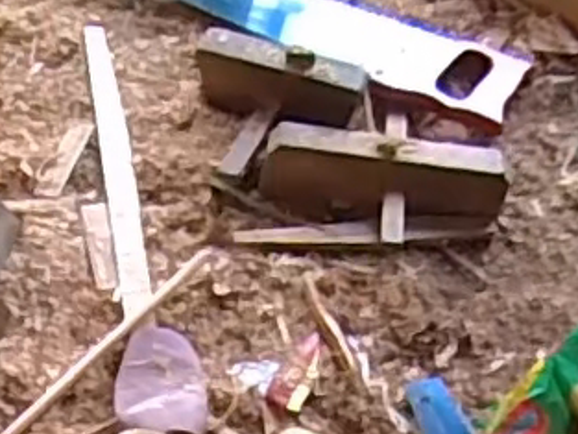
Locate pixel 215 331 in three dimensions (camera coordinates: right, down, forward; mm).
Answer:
(-56, 87, 814)

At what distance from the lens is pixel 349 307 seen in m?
0.828

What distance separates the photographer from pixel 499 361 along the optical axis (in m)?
0.827

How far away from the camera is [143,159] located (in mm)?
897

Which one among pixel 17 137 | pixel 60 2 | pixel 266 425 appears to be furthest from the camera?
pixel 60 2

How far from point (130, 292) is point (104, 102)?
0.638 ft

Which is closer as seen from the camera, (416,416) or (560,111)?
(416,416)

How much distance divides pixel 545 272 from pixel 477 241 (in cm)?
6.0

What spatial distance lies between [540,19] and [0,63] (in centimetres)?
49.4

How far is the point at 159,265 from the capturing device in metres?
0.841

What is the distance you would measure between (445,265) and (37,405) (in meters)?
0.338

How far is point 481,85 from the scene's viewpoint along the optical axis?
0.963 metres

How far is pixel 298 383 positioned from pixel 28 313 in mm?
211

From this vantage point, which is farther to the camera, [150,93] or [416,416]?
[150,93]

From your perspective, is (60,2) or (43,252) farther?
(60,2)

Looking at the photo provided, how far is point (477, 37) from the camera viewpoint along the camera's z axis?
1.007 meters

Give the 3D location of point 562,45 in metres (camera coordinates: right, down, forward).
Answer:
(0.249, -0.156, 1.007)

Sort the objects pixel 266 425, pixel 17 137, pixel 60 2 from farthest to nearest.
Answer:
1. pixel 60 2
2. pixel 17 137
3. pixel 266 425

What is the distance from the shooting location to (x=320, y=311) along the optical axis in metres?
0.826

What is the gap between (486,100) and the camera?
94.6 cm

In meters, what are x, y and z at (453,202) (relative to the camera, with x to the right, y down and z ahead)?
(0.133, -0.011, 0.882)

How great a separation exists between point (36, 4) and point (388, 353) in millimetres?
462

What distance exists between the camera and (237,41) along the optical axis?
0.909 metres
